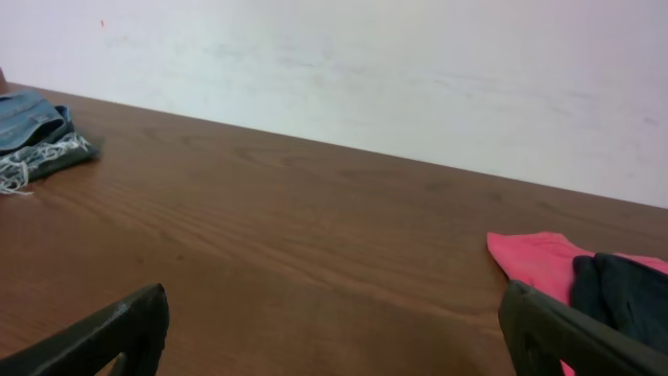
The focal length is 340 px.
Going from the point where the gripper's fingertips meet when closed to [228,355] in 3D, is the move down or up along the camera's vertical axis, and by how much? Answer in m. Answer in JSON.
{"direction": "down", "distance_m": 0.096}

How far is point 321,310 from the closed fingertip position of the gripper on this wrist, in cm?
22.4

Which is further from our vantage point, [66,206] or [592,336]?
[66,206]

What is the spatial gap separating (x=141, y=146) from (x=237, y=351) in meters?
0.440

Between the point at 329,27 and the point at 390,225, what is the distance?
0.336 metres

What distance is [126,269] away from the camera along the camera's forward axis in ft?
1.076

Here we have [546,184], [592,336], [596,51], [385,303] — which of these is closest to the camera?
[592,336]

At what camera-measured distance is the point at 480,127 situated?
1.783 feet

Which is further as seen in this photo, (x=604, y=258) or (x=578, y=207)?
(x=578, y=207)

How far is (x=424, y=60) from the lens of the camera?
524 mm

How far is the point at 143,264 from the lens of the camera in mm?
337

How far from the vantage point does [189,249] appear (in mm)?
362

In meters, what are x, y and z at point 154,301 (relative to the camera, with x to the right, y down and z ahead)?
(-0.046, 0.030, 0.087)

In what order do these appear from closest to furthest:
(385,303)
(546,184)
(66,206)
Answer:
(385,303)
(66,206)
(546,184)

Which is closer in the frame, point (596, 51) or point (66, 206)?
point (66, 206)

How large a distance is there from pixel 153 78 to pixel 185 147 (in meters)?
0.223

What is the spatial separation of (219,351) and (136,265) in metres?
0.138

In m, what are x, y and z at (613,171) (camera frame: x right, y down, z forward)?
(0.435, -0.023, 0.516)

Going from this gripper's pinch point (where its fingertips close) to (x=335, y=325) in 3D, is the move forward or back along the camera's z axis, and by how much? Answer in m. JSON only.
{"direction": "forward", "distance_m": 0.198}

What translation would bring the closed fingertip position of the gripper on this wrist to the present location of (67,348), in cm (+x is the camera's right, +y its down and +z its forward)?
(-4.7, -0.6, -3.5)

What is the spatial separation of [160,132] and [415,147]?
1.541 feet

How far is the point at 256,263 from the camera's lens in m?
0.351

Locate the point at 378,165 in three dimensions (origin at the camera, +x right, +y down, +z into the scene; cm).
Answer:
(8.0, -3.6, 57.5)

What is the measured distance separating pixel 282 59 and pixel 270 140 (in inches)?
5.75

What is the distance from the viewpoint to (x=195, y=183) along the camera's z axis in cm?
47.9

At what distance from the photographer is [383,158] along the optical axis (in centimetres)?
60.2

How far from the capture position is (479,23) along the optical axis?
1.582ft
